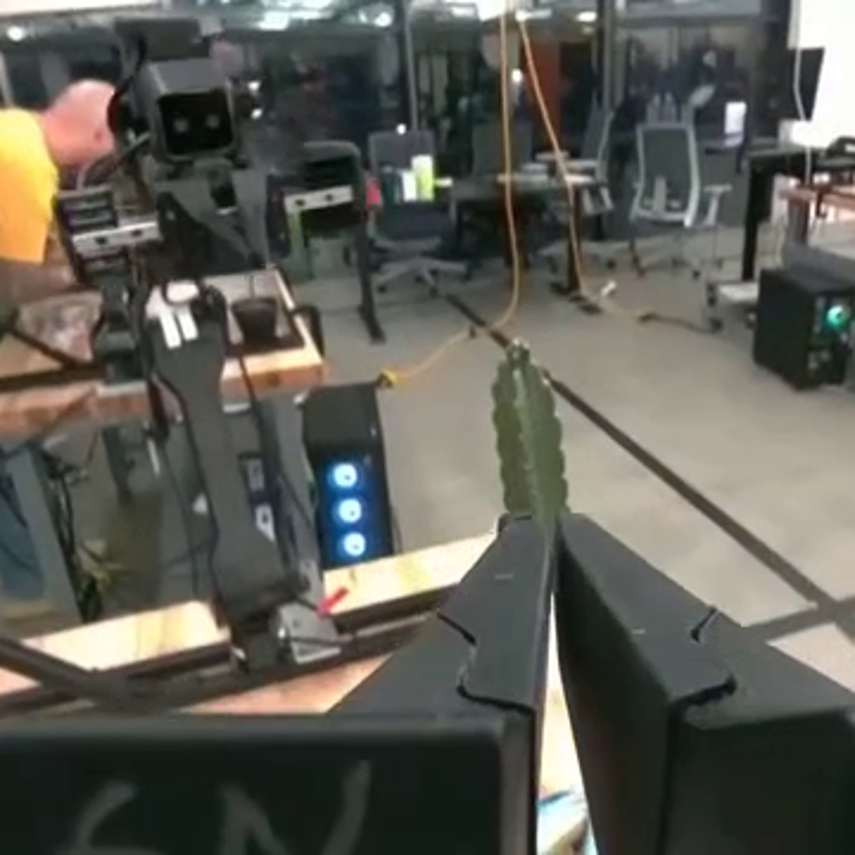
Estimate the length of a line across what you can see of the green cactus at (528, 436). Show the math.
Actual size ≈ 6.3 cm
Edges: (496, 440), (562, 433)
Apparent size = √((562 − 496)² + (440 − 433)²) = 66 px
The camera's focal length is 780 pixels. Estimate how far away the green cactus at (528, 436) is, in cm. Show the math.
Depth = focal length × actual size ÷ apparent size = 780 × 6.3 ÷ 66 = 74.5 cm
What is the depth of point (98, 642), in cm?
90.7
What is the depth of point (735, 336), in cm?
430.7
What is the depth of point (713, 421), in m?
3.354
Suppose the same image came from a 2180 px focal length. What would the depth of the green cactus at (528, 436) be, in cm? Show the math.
Depth = focal length × actual size ÷ apparent size = 2180 × 6.3 ÷ 66 = 208.1 cm
